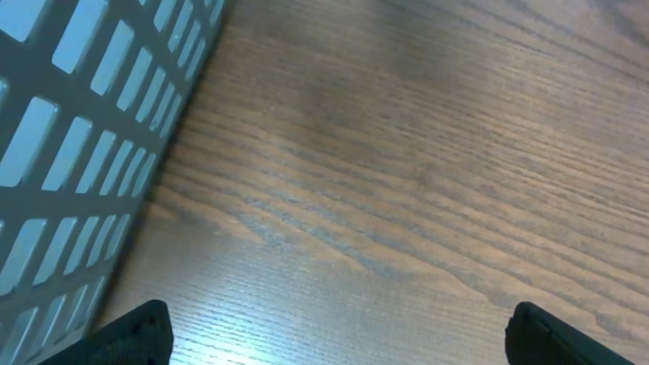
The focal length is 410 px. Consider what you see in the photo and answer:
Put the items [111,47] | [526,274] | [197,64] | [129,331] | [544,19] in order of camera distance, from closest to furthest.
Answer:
[129,331]
[111,47]
[197,64]
[526,274]
[544,19]

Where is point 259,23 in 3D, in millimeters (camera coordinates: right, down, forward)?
(-47, -115, 295)

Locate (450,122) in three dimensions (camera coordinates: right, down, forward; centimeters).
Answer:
(9.1, -4.4, 29.2)

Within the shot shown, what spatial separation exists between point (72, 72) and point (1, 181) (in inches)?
1.57

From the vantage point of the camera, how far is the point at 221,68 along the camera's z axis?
0.29 meters

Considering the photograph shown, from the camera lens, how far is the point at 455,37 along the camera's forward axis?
11.79 inches

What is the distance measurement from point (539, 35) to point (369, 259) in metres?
0.21

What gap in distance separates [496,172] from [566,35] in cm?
12.3

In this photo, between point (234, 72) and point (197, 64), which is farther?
point (234, 72)

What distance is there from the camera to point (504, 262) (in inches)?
11.15

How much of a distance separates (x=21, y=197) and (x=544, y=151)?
12.05 inches

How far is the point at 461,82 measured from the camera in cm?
29.6

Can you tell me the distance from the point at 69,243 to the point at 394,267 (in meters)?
0.19

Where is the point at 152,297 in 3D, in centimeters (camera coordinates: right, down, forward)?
(-11.3, 7.6, 27.2)

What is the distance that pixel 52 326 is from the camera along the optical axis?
21.1 centimetres

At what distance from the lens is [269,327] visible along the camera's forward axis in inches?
10.74

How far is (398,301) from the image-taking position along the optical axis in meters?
0.28

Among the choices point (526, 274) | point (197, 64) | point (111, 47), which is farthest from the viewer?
point (526, 274)

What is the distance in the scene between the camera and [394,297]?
278 millimetres

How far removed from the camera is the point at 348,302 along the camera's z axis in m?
0.28

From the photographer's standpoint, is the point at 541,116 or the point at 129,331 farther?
the point at 541,116

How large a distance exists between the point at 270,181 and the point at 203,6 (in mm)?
115
